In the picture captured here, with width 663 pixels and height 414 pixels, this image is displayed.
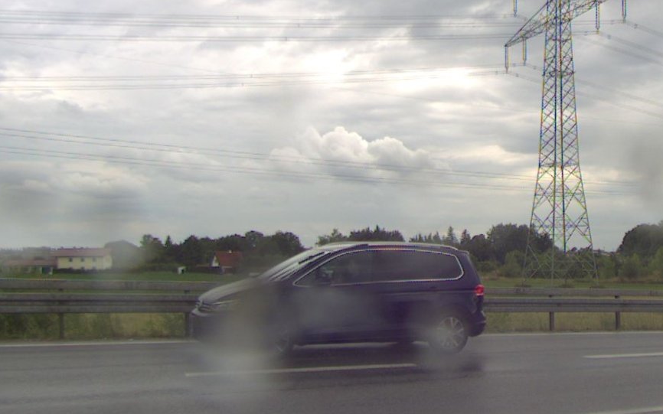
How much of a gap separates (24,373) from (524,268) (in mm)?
7274

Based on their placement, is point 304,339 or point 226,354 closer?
point 226,354

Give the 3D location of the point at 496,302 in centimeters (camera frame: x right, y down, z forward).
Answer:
(263, 146, 1171)

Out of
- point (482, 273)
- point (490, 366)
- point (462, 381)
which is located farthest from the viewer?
point (482, 273)

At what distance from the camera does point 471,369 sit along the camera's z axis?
9.13m

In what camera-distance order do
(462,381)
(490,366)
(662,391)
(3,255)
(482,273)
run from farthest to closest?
(3,255)
(482,273)
(490,366)
(462,381)
(662,391)

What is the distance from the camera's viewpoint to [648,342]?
1256 cm

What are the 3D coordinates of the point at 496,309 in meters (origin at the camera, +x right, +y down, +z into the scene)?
(2.59, 1.55, 11.53)

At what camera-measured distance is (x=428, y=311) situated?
1125 centimetres

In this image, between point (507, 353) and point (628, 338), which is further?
point (628, 338)

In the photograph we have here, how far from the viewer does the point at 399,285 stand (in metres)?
11.1

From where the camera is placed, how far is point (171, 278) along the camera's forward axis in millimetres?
13782

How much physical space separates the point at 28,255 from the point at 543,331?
35035 mm

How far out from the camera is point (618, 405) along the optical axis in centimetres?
692

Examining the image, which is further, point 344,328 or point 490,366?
point 344,328

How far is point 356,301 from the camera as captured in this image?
35.6 feet

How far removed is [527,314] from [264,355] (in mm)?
4288

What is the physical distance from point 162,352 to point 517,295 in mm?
5377

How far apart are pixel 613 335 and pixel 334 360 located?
6.00 meters

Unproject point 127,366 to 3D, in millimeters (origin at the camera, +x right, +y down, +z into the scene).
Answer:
(-2350, 1822, 9312)

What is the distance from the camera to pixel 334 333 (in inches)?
425

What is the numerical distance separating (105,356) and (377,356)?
345 cm

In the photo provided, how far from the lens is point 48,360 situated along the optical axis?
966 cm
